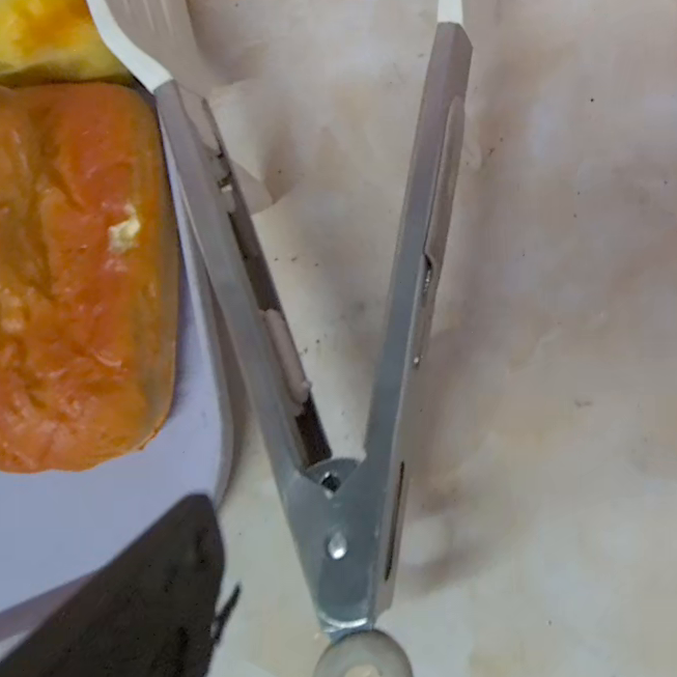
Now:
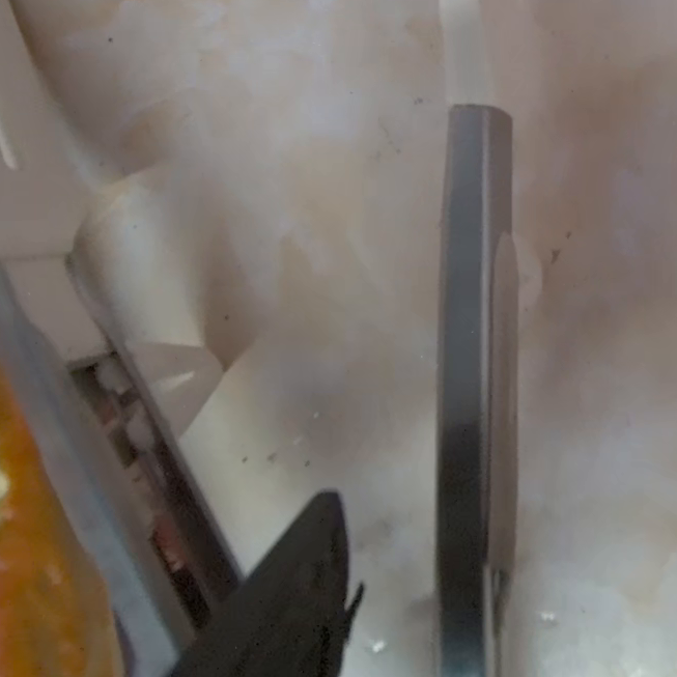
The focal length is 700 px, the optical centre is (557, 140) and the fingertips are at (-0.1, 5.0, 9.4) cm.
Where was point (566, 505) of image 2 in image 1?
[480, 301]
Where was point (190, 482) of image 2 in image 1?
[253, 232]
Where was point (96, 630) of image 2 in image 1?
[167, 336]
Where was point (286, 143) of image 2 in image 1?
[334, 72]
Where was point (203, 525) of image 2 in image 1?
[262, 269]
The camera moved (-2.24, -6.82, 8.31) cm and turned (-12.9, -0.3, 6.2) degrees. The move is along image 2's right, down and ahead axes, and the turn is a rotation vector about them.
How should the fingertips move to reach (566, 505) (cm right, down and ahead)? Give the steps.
Same point in image 1: (480, 301)
Lens distortion: small
Without the rotation = (480, 301) rotated by (12.9, 0.3, -6.2) degrees = (495, 148)
Parallax in y = 148 − 505 = -357 px
Pixels from centre = 148 − 140 = 8 px
Depth = (focal length × move down − pixels from centre × move ahead) / parallax = (700 × (-6.82) − 8 × 8.31) / (-357) = (-4774 − 66.48) / (-357) = -4840.48 / (-357) = 13.6 cm
Right of the camera ≈ 0.2 cm
Down from the camera ≈ 6.7 cm
From the fingertips = (right, down, depth) − fingertips = (0.2, 6.7, 13.6) − (-0.1, 5.0, 9.4) = (0.3, 1.7, 4.2) cm
Would the fingertips close on that exact spot? no
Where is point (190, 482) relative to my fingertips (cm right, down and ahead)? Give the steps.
Same point in image 1: (253, 232)
Lens distortion: small
Without the rotation = (253, 232) rotated by (12.9, 0.3, -6.2) degrees = (263, 106)
Parallax in y = 106 − 482 = -376 px
Pixels from centre = 106 − 140 = -34 px
Depth = (focal length × move down − pixels from centre × move ahead) / parallax = (700 × (-6.82) − (-34) × 8.31) / (-376) = (-4774 − (-282.54)) / (-376) = -4491.46 / (-376) = 11.9 cm
Right of the camera ≈ -6.3 cm
Down from the camera ≈ 5.5 cm
From the fingertips = (right, down, depth) − fingertips = (-6.3, 5.5, 11.9) − (-0.1, 5.0, 9.4) = (-6.2, 0.5, 2.5) cm
Would the fingertips close on that exact spot? no
